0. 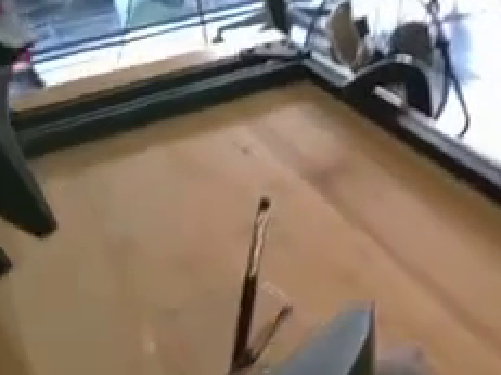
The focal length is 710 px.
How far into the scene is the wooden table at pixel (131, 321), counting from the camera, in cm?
45.9 cm

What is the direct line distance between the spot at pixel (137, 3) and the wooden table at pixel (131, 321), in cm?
330.8 cm

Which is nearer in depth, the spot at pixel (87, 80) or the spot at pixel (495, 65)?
The spot at pixel (87, 80)

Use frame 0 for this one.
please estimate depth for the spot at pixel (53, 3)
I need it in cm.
353.8 cm

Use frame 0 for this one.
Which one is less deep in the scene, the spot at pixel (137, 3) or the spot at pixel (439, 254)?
The spot at pixel (439, 254)

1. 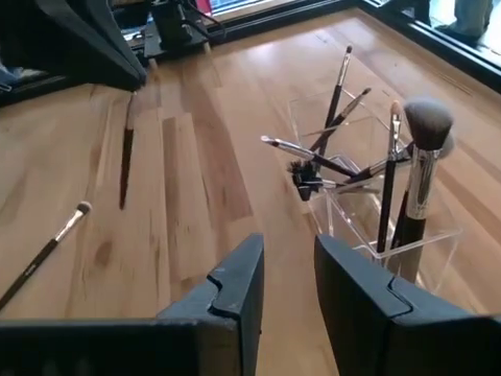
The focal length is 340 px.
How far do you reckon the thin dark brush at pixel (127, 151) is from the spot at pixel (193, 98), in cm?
14.0 cm

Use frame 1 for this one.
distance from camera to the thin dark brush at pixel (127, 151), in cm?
45.7 cm

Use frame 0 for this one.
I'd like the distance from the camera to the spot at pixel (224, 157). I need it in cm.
63.9 cm

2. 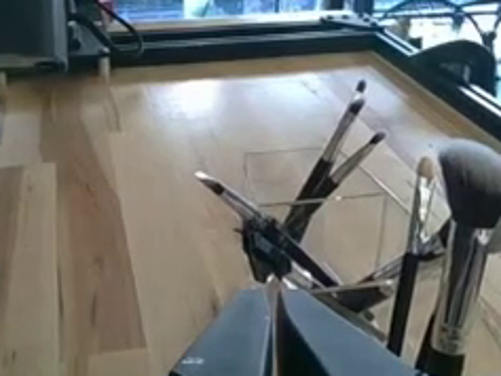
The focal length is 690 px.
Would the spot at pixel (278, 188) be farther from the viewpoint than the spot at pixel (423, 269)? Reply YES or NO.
YES

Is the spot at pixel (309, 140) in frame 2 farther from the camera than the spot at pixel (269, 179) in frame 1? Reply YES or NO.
YES

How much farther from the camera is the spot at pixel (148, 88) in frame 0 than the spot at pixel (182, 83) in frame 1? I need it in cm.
18.1 cm

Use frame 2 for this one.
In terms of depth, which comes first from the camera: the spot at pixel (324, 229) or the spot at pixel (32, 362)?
The spot at pixel (32, 362)

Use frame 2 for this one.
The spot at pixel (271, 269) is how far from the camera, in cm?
23.2 cm

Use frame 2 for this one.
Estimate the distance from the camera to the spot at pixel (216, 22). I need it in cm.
84.4 cm

